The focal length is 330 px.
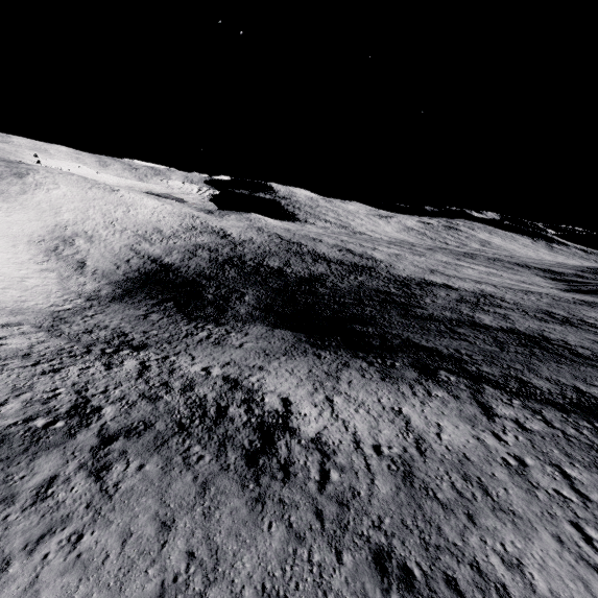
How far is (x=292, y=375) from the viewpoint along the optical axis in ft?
82.9

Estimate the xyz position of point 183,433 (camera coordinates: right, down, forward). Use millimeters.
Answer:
(-5367, 6250, 15794)

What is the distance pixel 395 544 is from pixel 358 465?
386 centimetres

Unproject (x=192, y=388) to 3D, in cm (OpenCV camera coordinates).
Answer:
(-673, 568, 2148)

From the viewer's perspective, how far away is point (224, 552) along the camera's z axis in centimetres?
965

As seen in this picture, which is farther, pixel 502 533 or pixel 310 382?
pixel 310 382

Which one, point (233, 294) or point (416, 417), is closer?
point (416, 417)

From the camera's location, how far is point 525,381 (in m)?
25.3

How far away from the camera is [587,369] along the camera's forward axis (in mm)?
28242

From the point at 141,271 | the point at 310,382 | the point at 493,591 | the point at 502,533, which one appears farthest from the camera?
the point at 141,271

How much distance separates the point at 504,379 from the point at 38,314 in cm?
4883

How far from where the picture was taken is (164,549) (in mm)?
9587

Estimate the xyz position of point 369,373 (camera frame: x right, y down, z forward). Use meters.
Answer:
(5.60, 5.81, 26.27)

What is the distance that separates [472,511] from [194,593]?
9466mm

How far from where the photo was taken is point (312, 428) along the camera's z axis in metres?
17.2

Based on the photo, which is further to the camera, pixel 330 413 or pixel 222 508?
pixel 330 413

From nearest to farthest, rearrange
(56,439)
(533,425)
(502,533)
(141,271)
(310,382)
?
(502,533)
(56,439)
(533,425)
(310,382)
(141,271)

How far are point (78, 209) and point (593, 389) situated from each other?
320 feet

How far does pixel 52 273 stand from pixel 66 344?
35814 millimetres

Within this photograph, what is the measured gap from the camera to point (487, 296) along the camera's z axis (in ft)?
197

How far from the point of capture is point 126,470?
12835mm

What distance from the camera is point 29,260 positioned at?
58388mm

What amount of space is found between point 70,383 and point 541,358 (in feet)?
124
